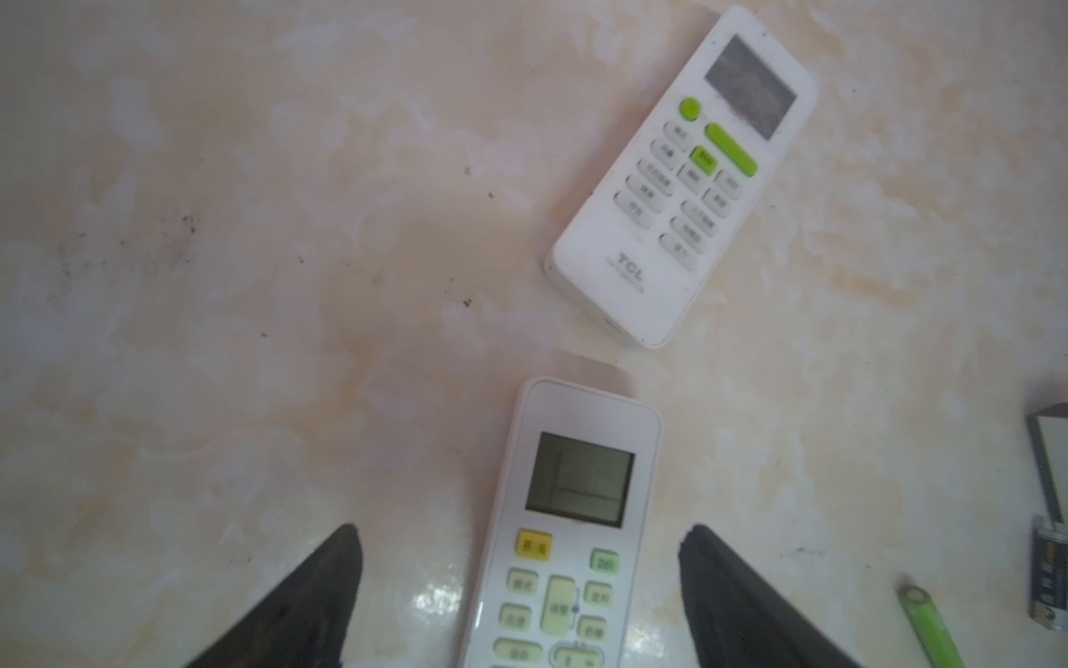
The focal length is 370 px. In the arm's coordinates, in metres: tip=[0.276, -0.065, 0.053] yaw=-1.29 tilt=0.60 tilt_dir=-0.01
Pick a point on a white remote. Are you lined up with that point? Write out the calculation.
White remote: pixel (682, 179)
Spot straight below the gripper: (497, 507)
Gap right in the picture ~ 0.071 m
Gap up in the picture ~ 0.112 m
Picture right, in the arm's axes = (cos(yaw), sin(yaw)) = (cos(-1.29), sin(-1.29)) = (0.277, -0.961)
Picture up, in the arm's axes = (-sin(yaw), cos(yaw)) = (0.961, 0.277)
Move = gap right * picture right + gap up * picture up = 0.071 * (0.277, -0.961) + 0.112 * (0.961, 0.277) = (0.127, -0.037) m
New position = tip + move = (0.276, -0.065) + (0.127, -0.037) = (0.403, -0.102) m
Length of the move = sqrt(0.127**2 + (-0.037)**2) = 0.132 m
Lined up (within 0.02 m)? 0.132 >= 0.02, so no
